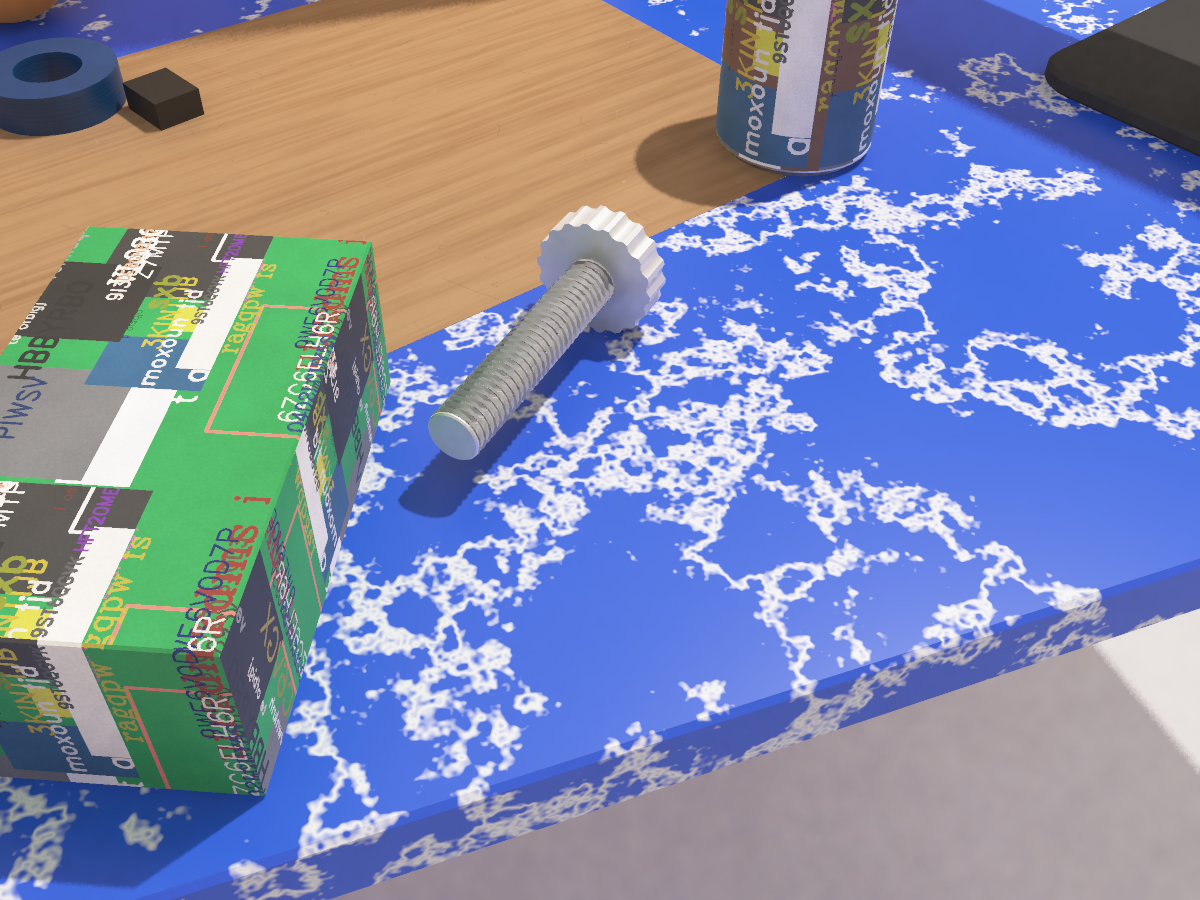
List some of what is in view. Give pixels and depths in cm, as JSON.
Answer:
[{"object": "box", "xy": [177, 499], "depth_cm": 32.0}]

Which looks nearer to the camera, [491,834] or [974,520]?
[491,834]

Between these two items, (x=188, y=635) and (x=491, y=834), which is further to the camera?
(x=491, y=834)

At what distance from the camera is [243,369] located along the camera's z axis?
359 millimetres

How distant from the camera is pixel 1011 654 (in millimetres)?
388

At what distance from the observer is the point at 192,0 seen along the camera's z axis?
2.263 feet

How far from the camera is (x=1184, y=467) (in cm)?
42.6

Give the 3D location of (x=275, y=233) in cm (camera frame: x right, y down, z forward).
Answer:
(-13.9, -9.3, 52.2)

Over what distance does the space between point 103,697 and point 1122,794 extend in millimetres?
984

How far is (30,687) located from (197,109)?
1.219 feet

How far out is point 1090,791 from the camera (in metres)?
1.06

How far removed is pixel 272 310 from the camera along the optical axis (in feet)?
1.25

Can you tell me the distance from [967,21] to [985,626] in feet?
1.44

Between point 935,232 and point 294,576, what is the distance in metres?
0.33

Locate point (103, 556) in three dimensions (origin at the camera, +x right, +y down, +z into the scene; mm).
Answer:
(-124, 27, 306)

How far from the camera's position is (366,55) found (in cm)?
64.3

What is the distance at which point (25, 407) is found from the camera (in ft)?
1.13
